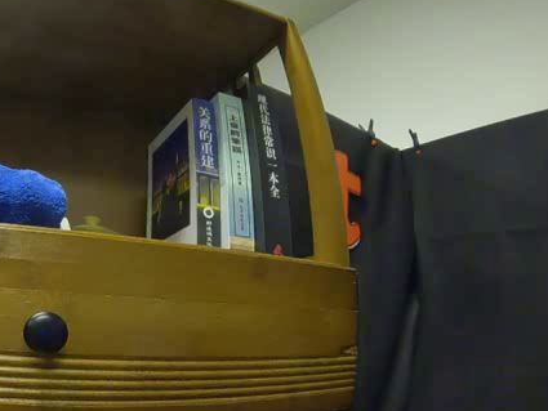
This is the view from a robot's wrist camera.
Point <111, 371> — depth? 21.5 cm
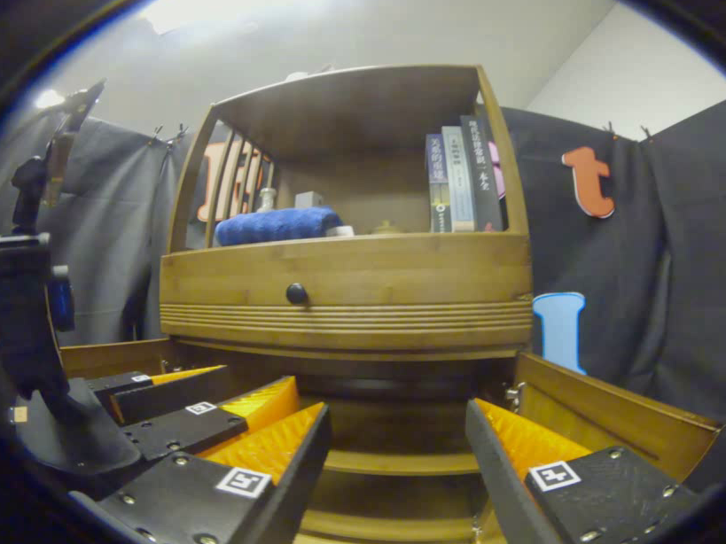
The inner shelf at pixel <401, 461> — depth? 34.9 cm
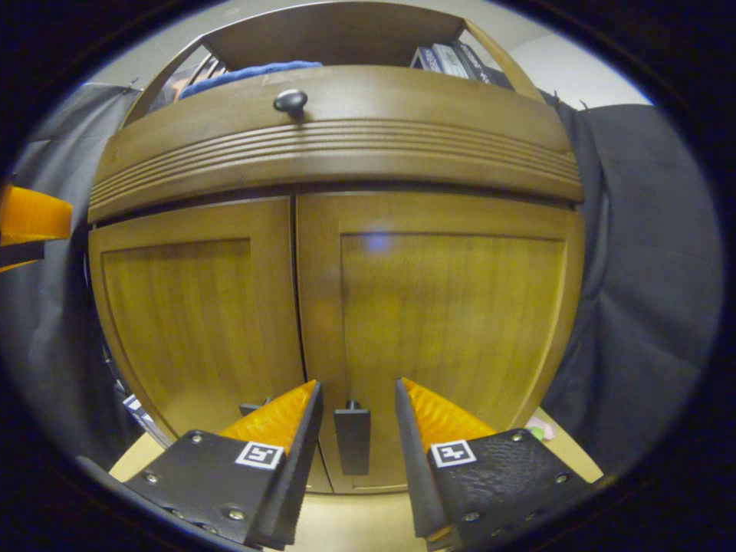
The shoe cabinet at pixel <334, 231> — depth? 16.2 cm
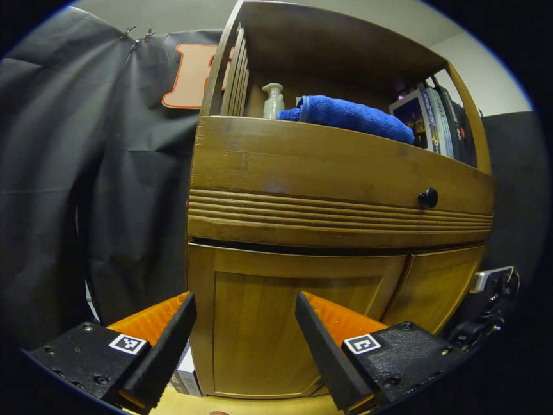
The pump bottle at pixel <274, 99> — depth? 42.5 cm
